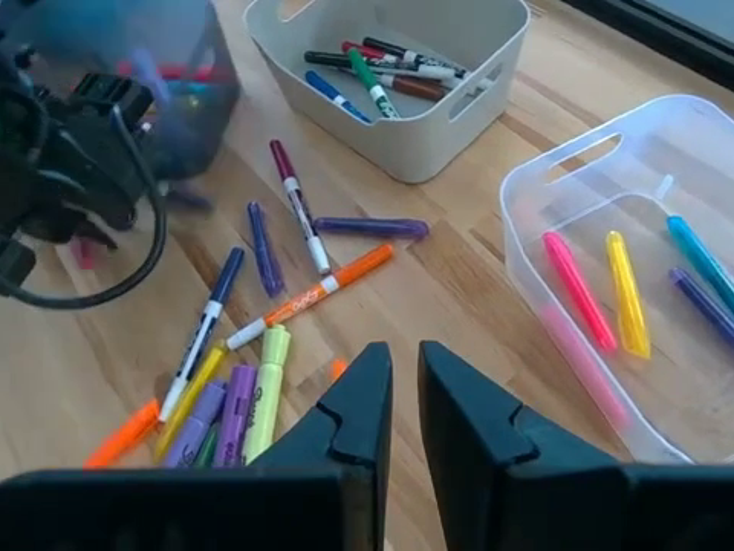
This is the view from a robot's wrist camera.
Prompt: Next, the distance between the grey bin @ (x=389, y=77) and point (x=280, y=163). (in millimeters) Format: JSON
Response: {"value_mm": 121}

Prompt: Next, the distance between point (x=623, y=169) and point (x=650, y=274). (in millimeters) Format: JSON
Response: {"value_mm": 87}

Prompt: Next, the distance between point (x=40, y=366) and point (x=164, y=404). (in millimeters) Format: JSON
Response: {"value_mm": 118}

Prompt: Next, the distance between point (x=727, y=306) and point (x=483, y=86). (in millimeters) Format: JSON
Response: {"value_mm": 225}

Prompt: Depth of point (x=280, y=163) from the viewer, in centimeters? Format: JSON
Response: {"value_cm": 41.4}

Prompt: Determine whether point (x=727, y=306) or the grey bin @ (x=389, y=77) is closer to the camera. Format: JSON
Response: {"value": "point (x=727, y=306)"}

